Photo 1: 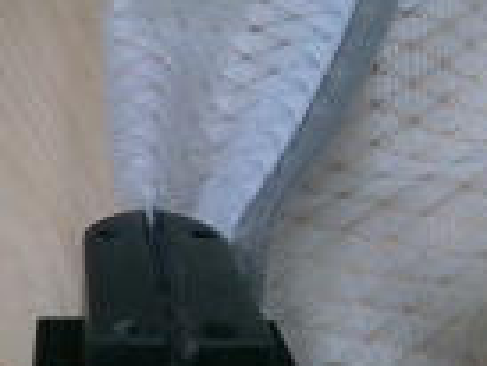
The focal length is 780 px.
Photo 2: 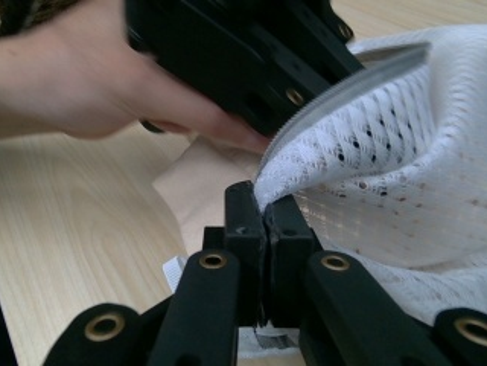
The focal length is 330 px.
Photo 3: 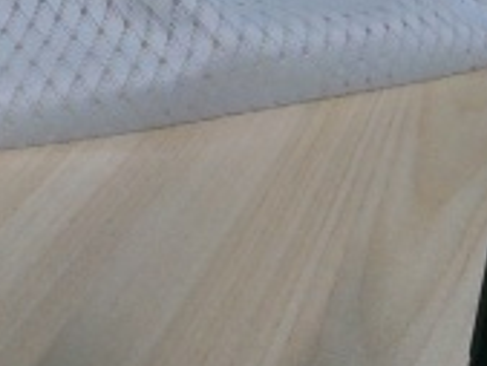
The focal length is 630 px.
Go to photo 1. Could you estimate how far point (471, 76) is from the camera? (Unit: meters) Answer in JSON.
{"answer_m": 0.150}
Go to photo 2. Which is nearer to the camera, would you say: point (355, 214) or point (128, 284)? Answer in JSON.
{"answer": "point (355, 214)"}
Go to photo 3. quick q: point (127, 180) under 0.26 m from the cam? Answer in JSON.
{"answer": true}
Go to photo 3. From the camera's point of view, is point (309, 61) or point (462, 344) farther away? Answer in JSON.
{"answer": "point (309, 61)"}
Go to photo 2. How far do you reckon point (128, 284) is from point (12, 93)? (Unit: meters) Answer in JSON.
{"answer_m": 0.122}
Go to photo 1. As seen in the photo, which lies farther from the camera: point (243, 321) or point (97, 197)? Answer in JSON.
{"answer": "point (97, 197)"}
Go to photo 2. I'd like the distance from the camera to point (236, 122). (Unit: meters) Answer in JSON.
{"answer_m": 0.145}
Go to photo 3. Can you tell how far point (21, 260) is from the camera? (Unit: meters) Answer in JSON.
{"answer_m": 0.126}
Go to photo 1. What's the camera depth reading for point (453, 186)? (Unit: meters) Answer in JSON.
{"answer_m": 0.139}
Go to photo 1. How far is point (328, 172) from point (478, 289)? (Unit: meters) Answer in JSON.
{"answer_m": 0.030}
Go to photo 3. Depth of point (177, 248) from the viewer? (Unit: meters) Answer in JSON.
{"answer_m": 0.136}
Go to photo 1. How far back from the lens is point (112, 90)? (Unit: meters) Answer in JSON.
{"answer_m": 0.129}
